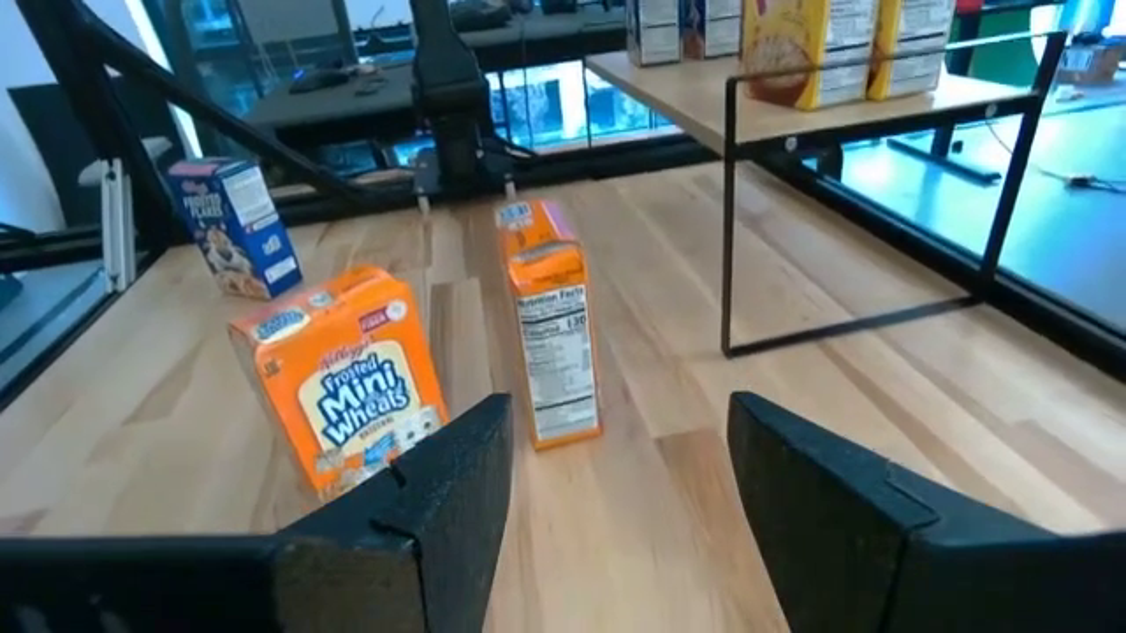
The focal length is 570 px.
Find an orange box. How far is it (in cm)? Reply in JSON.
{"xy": [329, 349], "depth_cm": 24.8}
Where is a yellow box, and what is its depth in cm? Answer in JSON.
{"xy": [924, 27], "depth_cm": 33.7}
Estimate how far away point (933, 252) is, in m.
0.464
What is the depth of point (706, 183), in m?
0.688
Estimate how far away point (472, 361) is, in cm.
42.0
